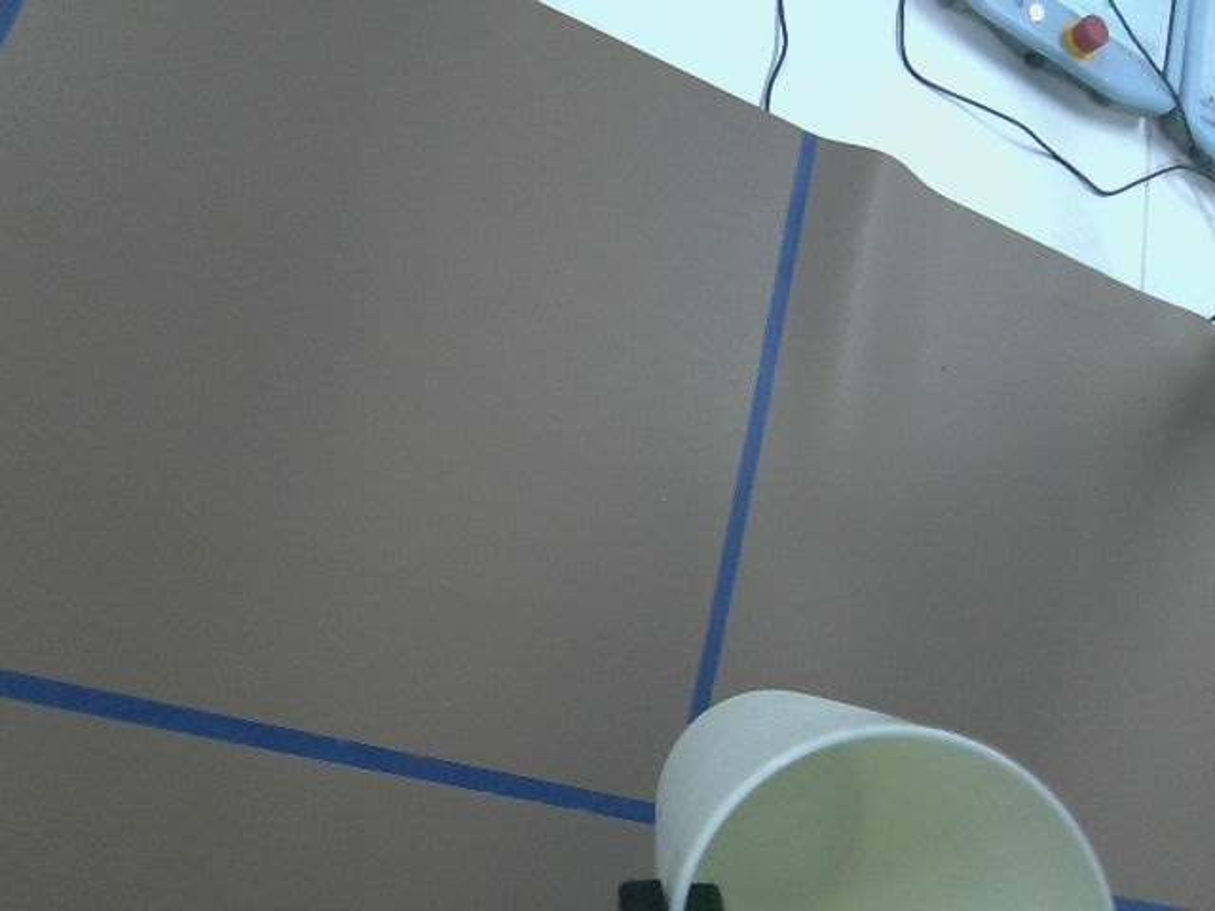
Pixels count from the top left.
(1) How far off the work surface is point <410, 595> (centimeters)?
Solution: 0.0
